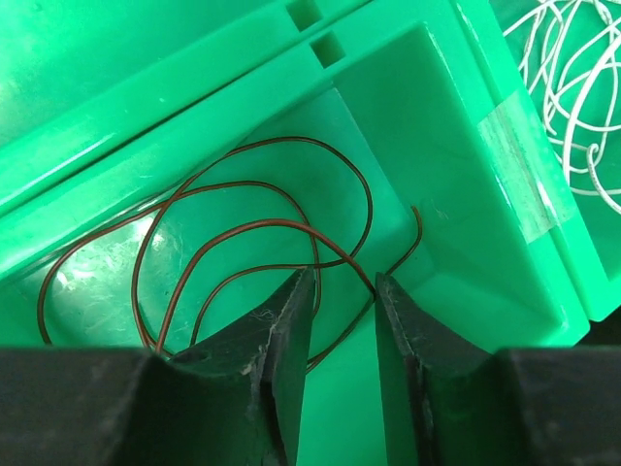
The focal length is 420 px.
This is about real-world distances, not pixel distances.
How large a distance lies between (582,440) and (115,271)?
166 mm

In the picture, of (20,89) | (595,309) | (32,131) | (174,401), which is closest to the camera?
(174,401)

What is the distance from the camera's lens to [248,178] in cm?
17.2

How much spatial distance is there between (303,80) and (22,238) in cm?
6.7

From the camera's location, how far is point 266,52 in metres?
0.095

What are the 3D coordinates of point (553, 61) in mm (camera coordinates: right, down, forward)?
(108, -76, 176)

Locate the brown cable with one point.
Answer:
[229, 233]

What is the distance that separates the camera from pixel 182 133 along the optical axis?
0.305ft

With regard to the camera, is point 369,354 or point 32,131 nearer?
point 32,131

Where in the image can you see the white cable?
[606,107]

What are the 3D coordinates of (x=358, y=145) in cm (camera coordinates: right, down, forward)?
(2.1, -3.8, 17.9)

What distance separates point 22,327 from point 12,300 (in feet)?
0.033

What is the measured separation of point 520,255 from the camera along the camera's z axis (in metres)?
0.121

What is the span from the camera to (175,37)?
0.526 ft

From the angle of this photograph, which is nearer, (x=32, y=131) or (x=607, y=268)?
(x=32, y=131)

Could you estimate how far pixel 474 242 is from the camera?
0.468 ft

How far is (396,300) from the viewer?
0.366ft

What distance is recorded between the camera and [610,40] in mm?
189
